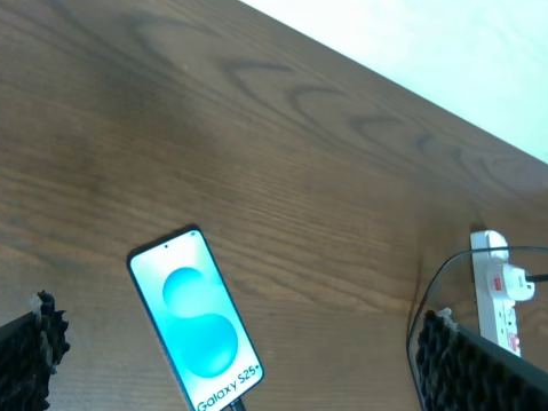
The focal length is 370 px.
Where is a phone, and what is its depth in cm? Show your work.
Pixel: (173, 267)
Opposite edges: (160, 337), (234, 304)
Size in the image = √((234 - 160)² + (337 - 304)²) = 81 px
True size ≈ 7.3 cm
Distance = focal length × true size / size in the image = 370 × 7.3 / 81 = 33.3 cm
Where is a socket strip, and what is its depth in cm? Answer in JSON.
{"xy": [498, 318], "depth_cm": 52.4}
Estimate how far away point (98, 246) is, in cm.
31.4
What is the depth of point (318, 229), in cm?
43.5
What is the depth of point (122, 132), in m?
0.347
